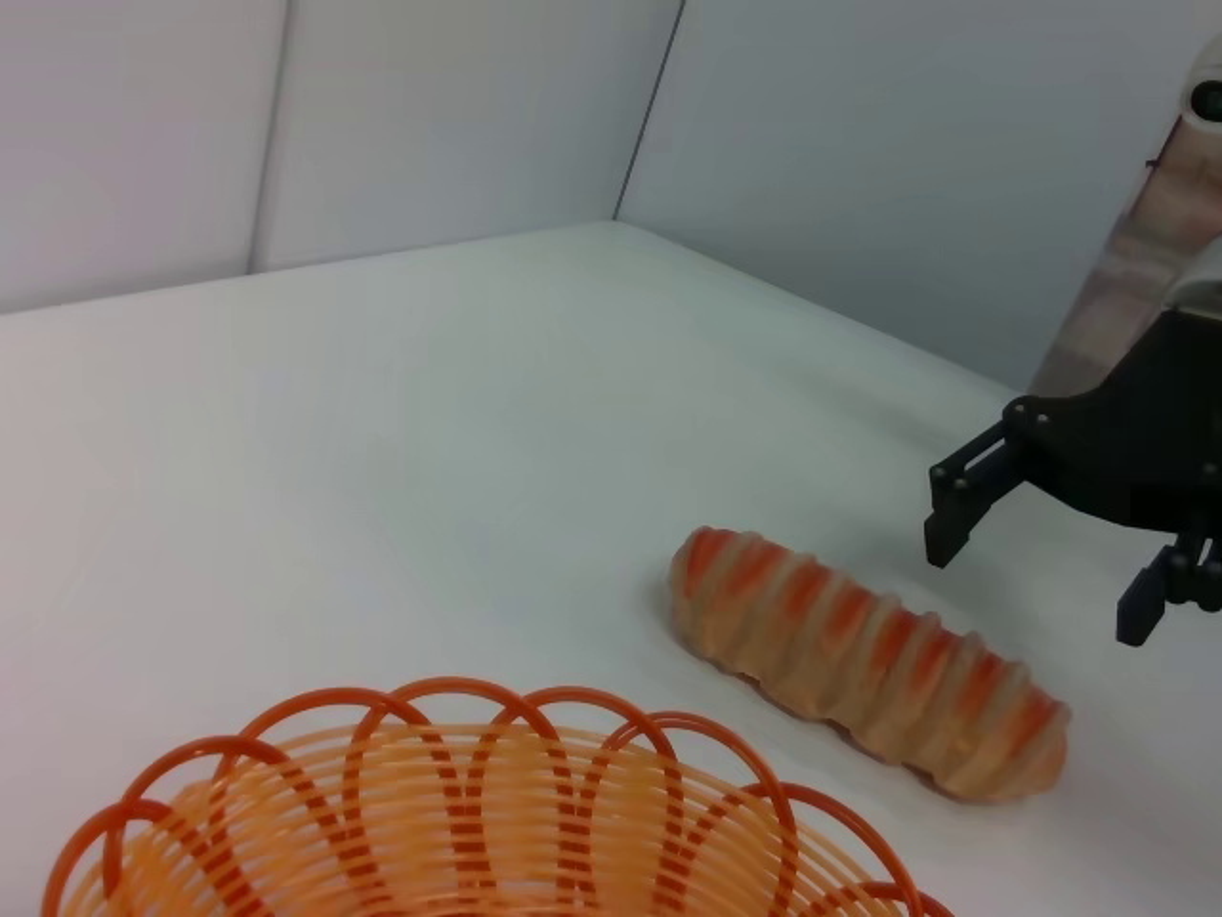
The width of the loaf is 1.8 inches.
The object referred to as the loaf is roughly 5.4 inches long.
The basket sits 10.9 inches from the camera.
